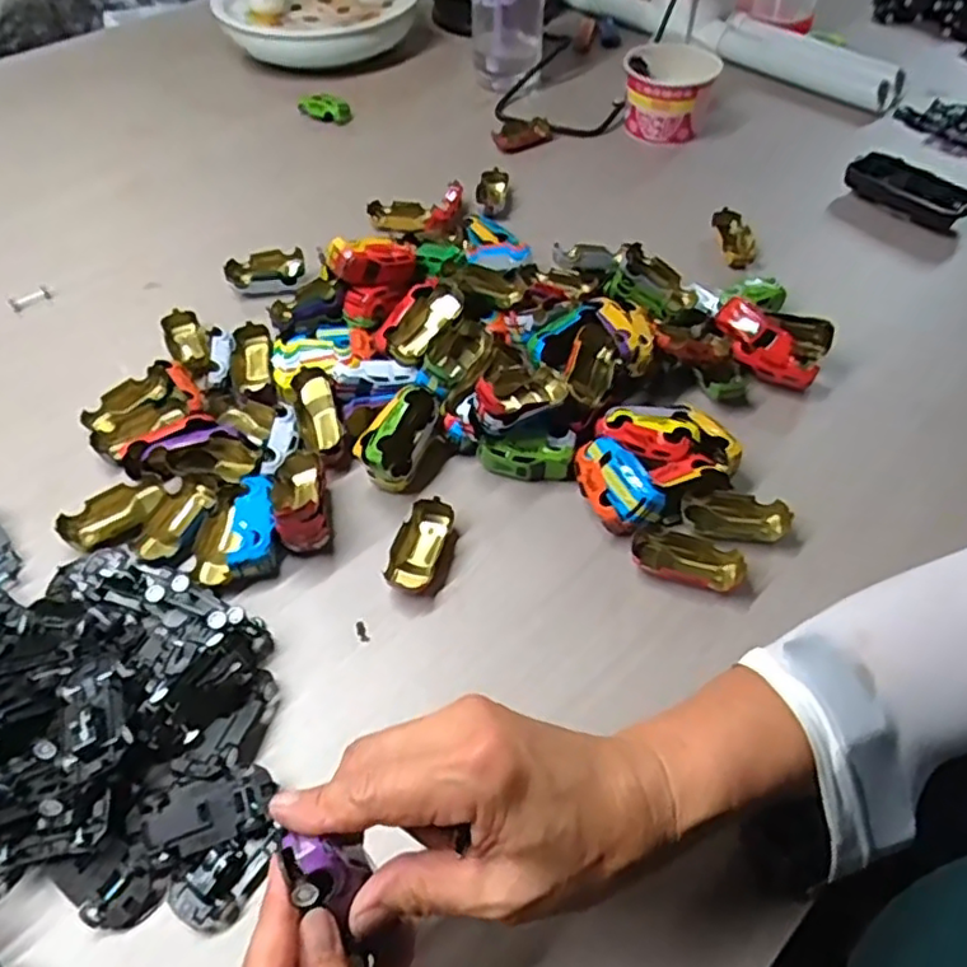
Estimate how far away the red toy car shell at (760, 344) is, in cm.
52.3
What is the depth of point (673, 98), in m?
0.703
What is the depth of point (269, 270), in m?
0.608
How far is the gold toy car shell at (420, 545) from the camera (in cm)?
45.0
